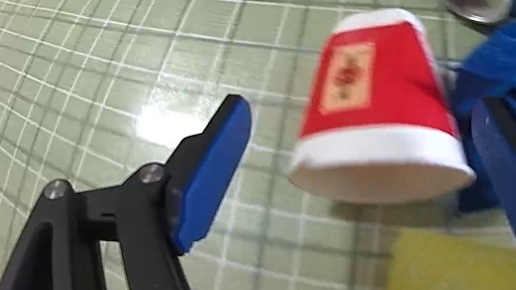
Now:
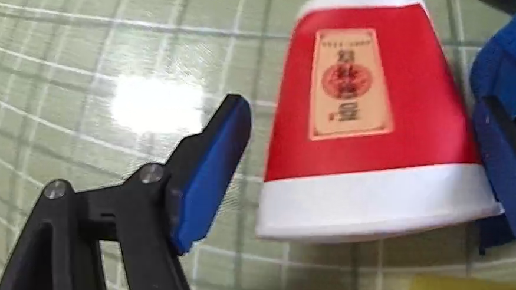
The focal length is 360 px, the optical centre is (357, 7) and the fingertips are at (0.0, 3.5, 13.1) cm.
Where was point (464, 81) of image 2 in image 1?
[451, 88]
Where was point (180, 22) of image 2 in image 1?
[233, 37]
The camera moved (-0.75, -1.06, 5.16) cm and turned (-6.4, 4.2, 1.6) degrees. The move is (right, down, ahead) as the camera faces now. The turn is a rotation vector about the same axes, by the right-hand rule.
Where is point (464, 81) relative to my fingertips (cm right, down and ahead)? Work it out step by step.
In image 1: (451, 88)
Lens distortion: small
With the camera's turn undone = (451, 88) rotated by (6.4, -4.2, -1.6) degrees = (423, 43)
Parallax in x = 423 - 464 = -41 px
Pixels from centre = 423 - 357 = 66 px
Depth = (focal length · move right - pixels from centre · move ahead) / parallax = (360 · (-0.75) - 66 · 5.16) / (-41) = (-270 - 340.56) / (-41) = -610.56 / (-41) = 14.9 cm
Right of the camera ≈ 4.7 cm
Down from the camera ≈ 3.2 cm
Offset = (right, down, depth) - fingertips = (4.7, 3.2, 14.9) - (0.0, 3.5, 13.1) = (4.7, -0.3, 1.8) cm
Would closing now pinch that exact spot? no
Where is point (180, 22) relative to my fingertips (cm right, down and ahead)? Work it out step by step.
In image 1: (233, 37)
Lens distortion: too large to triangulate
Depth by eye ≈ 16.3 cm
Right of the camera ≈ -8.7 cm
Down from the camera ≈ 0.8 cm
Offset = (right, down, depth) - fingertips = (-8.7, 0.8, 16.3) - (0.0, 3.5, 13.1) = (-8.7, -2.7, 3.2) cm
Would closing now pinch that exact spot? no
